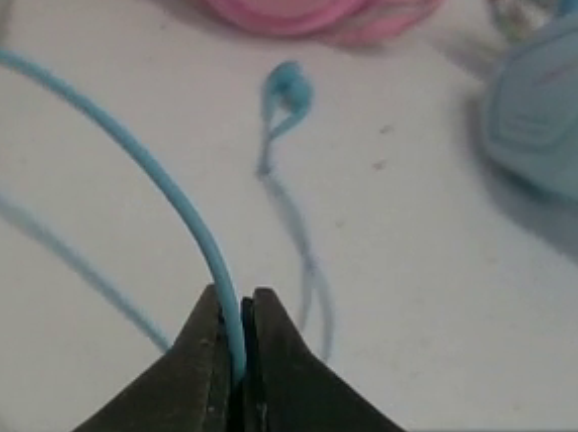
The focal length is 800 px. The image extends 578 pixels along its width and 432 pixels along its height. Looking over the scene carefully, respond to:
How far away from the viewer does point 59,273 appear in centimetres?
31.3

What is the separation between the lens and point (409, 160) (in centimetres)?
40.3

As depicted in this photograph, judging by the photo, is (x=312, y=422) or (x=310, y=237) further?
(x=310, y=237)

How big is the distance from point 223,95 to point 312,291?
120 mm

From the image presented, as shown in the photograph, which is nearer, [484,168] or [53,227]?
[53,227]

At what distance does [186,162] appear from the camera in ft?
1.20

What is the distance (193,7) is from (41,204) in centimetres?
16.5

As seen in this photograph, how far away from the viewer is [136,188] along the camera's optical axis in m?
0.35

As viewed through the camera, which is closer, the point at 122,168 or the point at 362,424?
the point at 362,424

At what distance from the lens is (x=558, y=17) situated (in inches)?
16.60

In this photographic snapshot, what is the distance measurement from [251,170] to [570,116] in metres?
0.14

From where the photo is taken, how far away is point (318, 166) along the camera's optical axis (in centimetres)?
38.6

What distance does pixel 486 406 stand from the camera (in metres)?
0.32

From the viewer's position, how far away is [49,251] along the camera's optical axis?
0.32 m

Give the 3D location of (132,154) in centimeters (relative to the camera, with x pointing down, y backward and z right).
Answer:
(-2.8, -35.2, -7.0)

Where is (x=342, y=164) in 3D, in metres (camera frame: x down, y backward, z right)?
(-0.025, -0.390, 0.026)

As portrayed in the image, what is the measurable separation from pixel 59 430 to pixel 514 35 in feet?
1.02

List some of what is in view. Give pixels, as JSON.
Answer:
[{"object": "thin teal cable", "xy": [85, 103]}]
